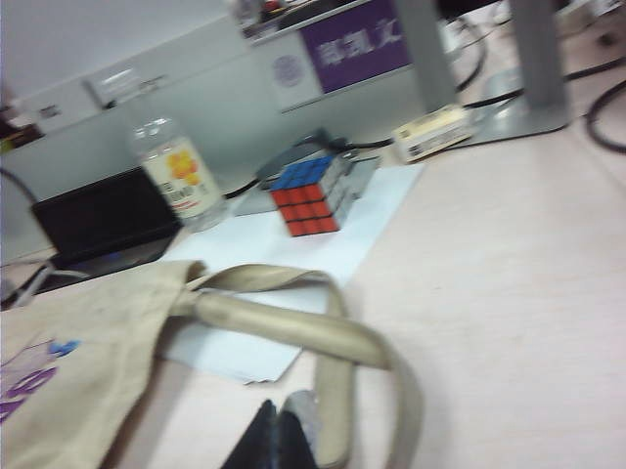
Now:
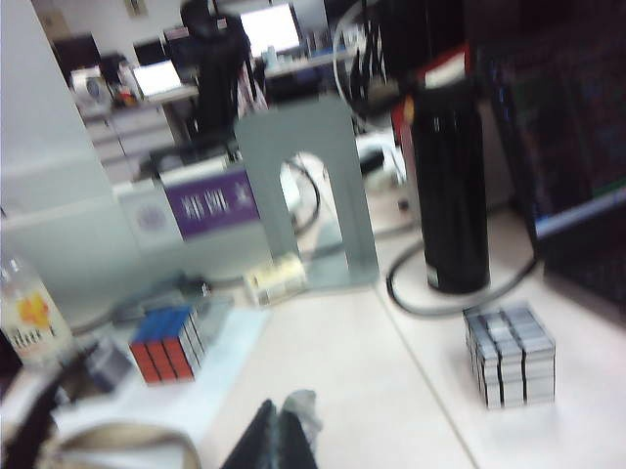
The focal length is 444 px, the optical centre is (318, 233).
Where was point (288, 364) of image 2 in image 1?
[447, 214]
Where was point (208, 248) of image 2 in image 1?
[352, 102]
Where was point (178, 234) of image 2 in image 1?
[317, 86]
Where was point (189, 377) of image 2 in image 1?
[333, 227]
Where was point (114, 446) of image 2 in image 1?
[259, 285]
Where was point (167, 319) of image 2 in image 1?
[308, 165]
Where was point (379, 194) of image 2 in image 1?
[567, 36]
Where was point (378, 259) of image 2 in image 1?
[569, 101]
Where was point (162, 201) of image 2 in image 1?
[300, 44]
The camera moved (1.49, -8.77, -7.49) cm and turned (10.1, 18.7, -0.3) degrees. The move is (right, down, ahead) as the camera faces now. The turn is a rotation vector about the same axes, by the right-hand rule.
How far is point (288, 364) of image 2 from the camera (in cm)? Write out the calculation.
In image 1: (447, 214)
Lens distortion: small
With the camera's turn undone = (447, 214) rotated by (-10.1, -18.7, 0.3) degrees = (299, 293)
Disparity in y = 293 - 364 = -71 px
Pixels from centre = 293 - 233 = 60 px
Depth = (focal length · move down - pixels from centre · move ahead) / disparity = (444 · (-8.77) - 60 · (-7.49)) / (-71) = (-3893.88 - (-449.4)) / (-71) = -3444.48 / (-71) = 48.5 cm
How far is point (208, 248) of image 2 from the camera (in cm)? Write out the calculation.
In image 1: (352, 102)
Lens distortion: small
With the camera's turn undone = (352, 102) rotated by (-10.1, -18.7, 0.3) degrees = (206, 182)
Disparity in y = 182 - 248 = -66 px
Pixels from centre = 182 - 233 = -51 px
Depth = (focal length · move down - pixels from centre · move ahead) / disparity = (444 · (-8.77) - (-51) · (-7.49)) / (-66) = (-3893.88 - 381.99) / (-66) = -4275.87 / (-66) = 64.8 cm
